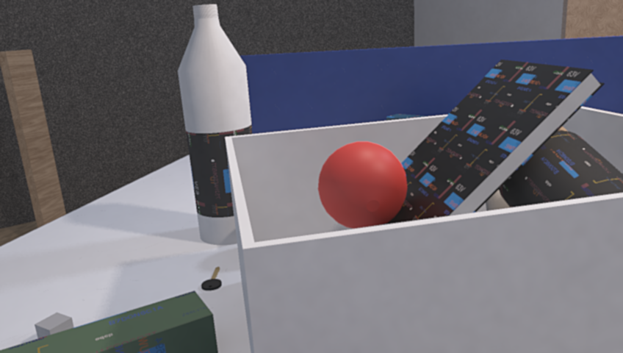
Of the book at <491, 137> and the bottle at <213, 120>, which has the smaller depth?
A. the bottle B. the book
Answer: B.
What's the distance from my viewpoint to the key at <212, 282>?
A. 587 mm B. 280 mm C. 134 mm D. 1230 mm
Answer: A.
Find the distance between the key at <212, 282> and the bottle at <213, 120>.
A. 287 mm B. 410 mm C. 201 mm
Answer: C.
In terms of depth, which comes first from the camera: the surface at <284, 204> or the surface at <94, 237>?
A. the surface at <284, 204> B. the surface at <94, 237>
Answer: A.
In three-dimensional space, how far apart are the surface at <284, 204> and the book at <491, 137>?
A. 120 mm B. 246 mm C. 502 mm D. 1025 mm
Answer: B.
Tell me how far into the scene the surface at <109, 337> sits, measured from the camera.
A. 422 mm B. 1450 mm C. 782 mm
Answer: A.
